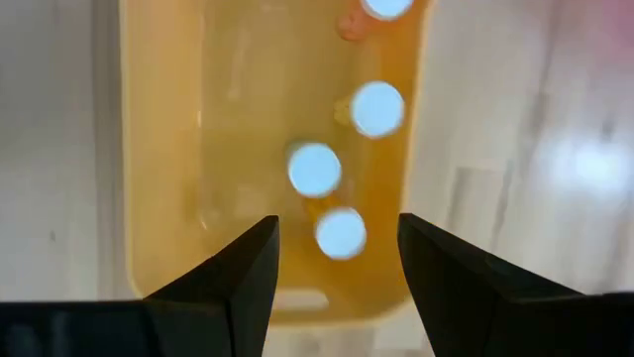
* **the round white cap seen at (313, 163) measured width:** 1.0 inches
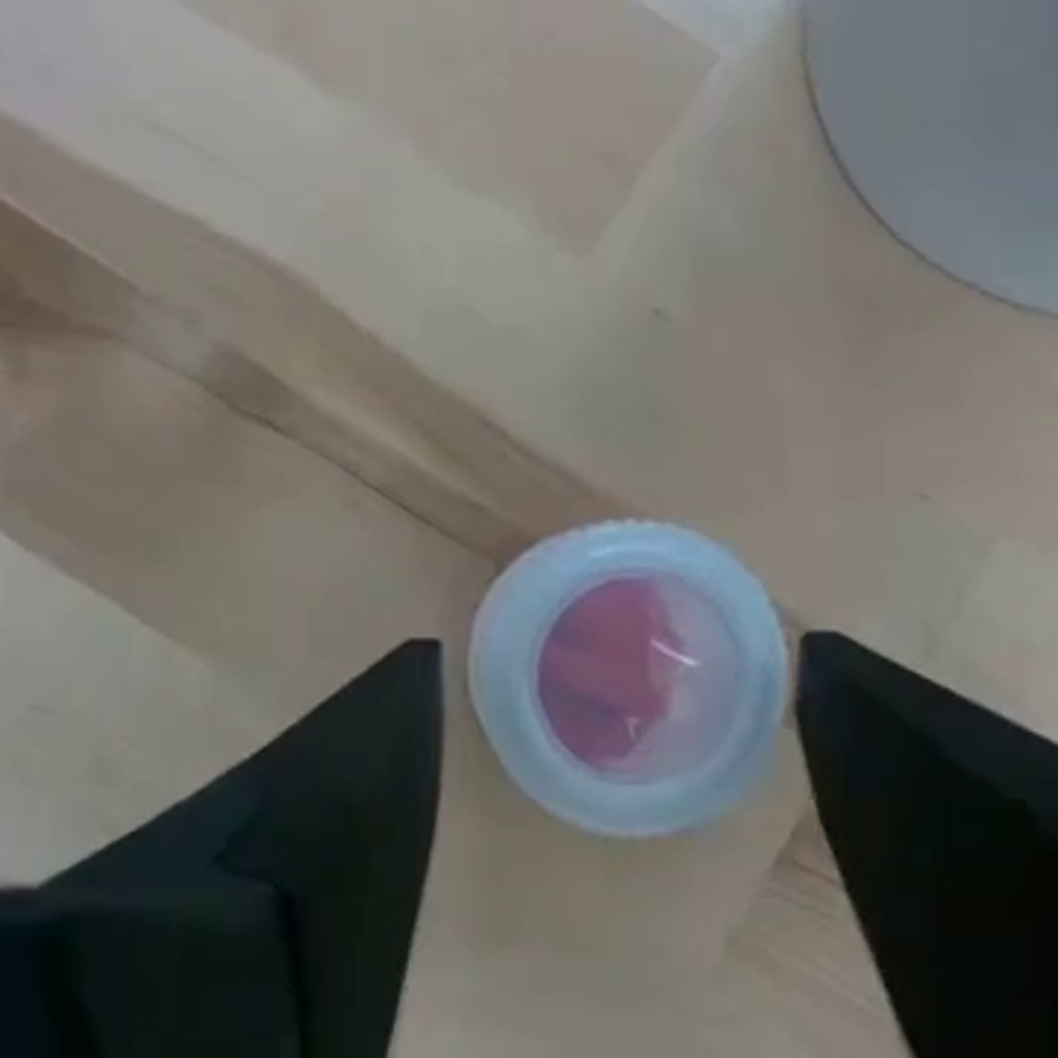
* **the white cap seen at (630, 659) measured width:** 1.3 inches
